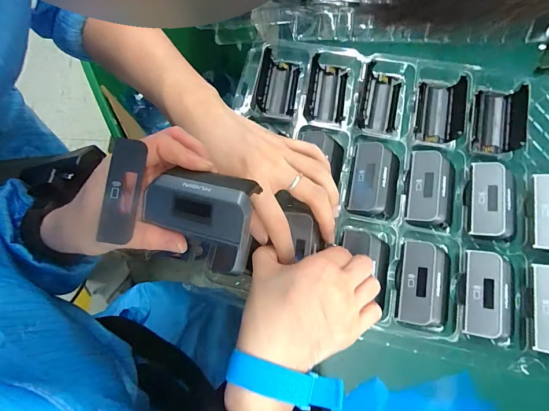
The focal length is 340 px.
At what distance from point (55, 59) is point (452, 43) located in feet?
4.65

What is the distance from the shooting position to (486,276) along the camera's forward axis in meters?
0.31

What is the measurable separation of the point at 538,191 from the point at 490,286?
0.11 metres

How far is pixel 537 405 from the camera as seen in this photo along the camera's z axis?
29.8 centimetres

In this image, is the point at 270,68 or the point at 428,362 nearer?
the point at 428,362

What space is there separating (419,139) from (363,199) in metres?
0.10

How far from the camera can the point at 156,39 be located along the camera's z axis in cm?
31.1

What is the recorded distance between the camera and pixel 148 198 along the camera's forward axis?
0.730 feet

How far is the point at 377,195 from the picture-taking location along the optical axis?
0.33 meters

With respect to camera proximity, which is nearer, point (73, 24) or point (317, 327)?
point (317, 327)

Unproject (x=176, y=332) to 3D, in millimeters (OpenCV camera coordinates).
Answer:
(-132, 171, 450)

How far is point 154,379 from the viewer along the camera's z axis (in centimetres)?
39.6

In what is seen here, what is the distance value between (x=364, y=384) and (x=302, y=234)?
0.484ft

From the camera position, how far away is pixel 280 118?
370 mm

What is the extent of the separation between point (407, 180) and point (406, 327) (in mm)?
141

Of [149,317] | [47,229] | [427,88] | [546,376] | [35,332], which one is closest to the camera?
[35,332]

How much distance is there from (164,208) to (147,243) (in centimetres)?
2.6

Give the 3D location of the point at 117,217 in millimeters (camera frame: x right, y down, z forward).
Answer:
(-104, 8, 220)

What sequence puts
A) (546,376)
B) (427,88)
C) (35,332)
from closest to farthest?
(35,332) < (546,376) < (427,88)

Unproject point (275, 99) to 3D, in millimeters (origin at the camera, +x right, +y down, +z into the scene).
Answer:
(1, -120, 382)

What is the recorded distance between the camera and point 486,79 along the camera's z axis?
39.1 cm

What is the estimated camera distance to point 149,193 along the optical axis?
0.22 m

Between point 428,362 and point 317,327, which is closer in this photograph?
point 317,327
